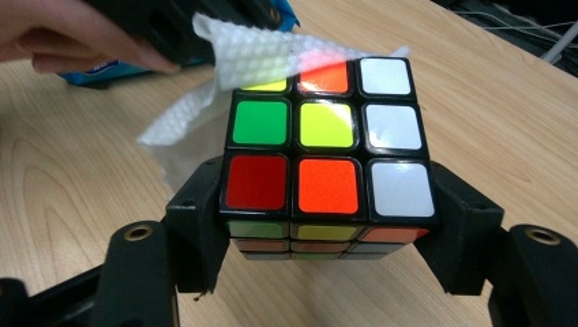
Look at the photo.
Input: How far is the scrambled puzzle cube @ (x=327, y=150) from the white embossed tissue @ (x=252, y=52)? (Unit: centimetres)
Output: Roughly 4.2 centimeters.
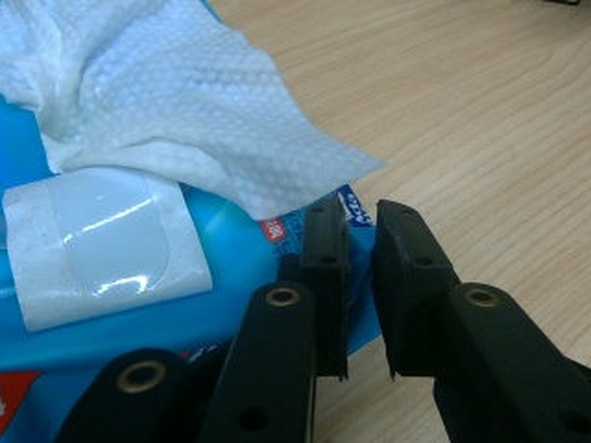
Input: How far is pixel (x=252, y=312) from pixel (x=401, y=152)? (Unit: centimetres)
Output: Roughly 14.2 centimeters.
